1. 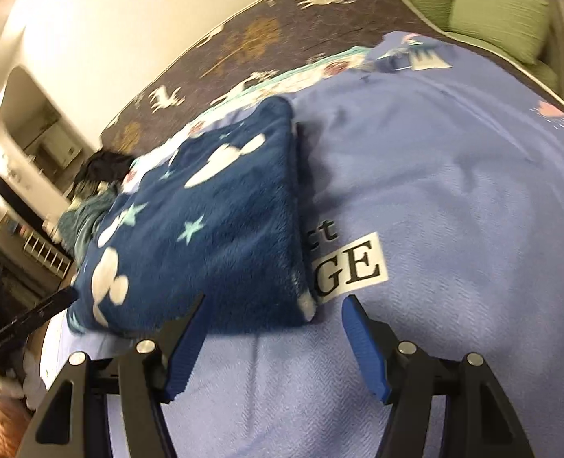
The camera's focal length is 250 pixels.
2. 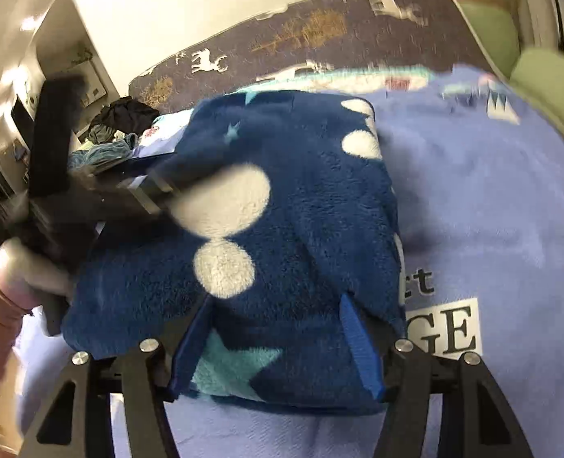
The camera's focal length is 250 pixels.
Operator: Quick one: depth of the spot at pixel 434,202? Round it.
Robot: 17 cm
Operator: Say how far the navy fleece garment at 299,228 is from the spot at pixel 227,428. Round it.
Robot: 12 cm
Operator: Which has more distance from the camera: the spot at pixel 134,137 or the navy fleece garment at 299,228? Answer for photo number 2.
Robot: The spot at pixel 134,137
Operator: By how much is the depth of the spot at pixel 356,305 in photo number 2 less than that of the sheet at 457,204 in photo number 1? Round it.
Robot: 4 cm
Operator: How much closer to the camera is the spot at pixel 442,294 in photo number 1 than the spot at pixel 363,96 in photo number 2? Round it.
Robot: 51 cm
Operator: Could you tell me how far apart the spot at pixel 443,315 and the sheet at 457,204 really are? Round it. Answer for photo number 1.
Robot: 8 cm
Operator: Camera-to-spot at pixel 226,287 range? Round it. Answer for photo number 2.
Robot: 12 cm
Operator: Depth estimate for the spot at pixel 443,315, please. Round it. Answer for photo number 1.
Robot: 10 cm
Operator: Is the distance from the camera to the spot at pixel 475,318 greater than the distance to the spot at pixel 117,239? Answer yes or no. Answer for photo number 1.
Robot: No
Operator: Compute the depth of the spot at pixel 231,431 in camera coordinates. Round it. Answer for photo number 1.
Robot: 11 cm
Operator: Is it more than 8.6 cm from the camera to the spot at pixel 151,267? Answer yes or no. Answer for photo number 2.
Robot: Yes
